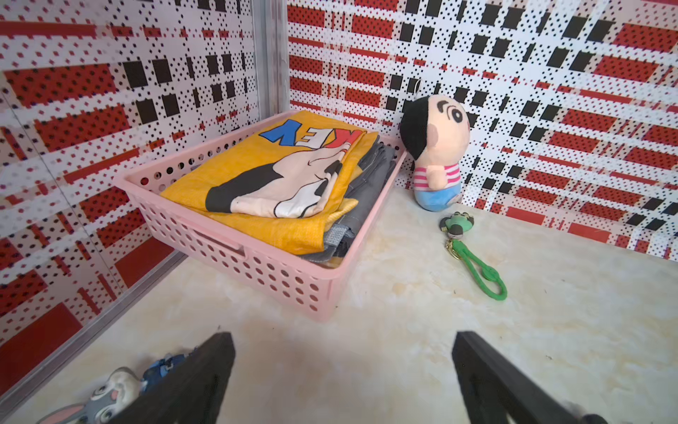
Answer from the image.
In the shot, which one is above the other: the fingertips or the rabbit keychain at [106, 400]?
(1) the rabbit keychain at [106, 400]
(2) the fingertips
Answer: (2)
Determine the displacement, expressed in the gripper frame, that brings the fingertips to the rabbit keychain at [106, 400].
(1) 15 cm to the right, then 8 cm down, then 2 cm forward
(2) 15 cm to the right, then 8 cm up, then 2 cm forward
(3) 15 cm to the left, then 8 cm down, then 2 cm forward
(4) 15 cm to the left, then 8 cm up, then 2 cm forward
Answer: (3)
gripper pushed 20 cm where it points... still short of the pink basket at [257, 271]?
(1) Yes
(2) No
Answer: (2)
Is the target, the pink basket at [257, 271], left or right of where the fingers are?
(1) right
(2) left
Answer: (2)
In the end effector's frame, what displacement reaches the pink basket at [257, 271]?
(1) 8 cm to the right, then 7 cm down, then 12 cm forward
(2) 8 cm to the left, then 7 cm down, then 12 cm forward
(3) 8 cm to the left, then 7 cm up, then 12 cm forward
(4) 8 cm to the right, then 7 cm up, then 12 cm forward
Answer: (2)
